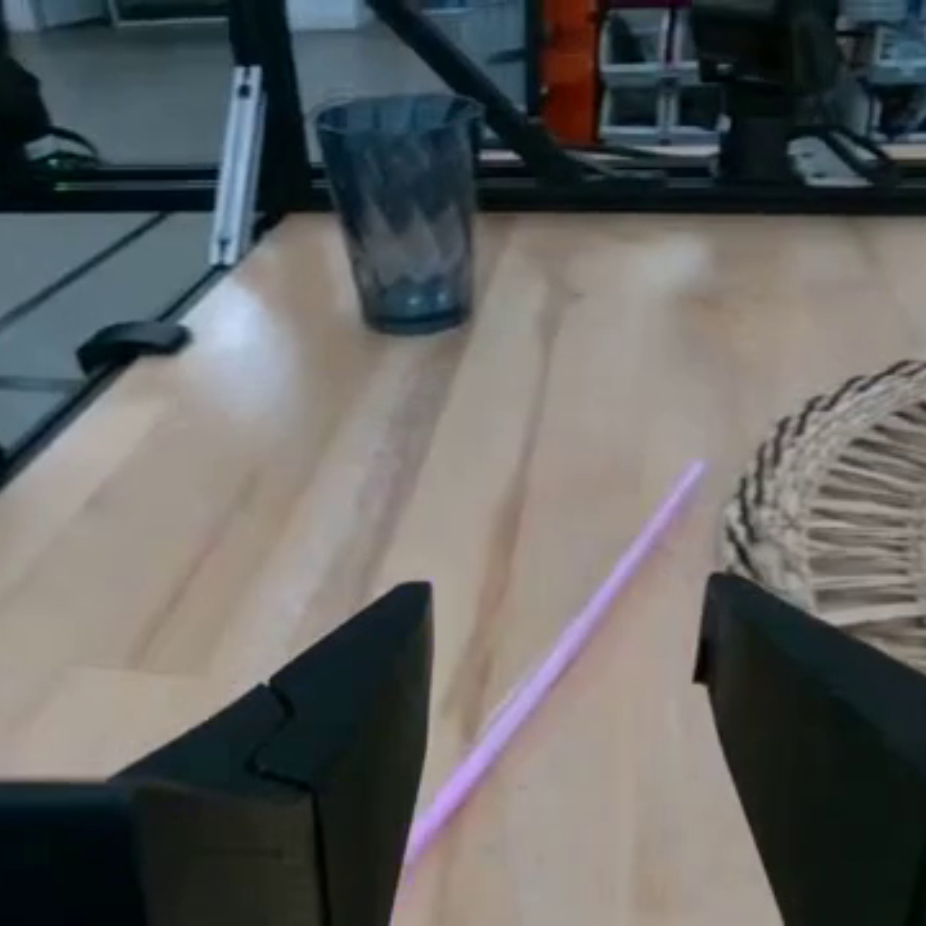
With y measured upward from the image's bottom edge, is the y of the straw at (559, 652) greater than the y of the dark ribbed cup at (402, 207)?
no
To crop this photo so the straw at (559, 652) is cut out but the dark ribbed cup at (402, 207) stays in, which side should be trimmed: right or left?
right
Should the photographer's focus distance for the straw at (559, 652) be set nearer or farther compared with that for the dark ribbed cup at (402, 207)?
nearer
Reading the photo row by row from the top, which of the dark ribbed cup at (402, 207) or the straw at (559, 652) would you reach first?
the dark ribbed cup
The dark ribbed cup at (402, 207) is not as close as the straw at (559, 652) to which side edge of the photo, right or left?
right
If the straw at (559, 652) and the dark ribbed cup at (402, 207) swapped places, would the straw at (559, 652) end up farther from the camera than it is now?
yes
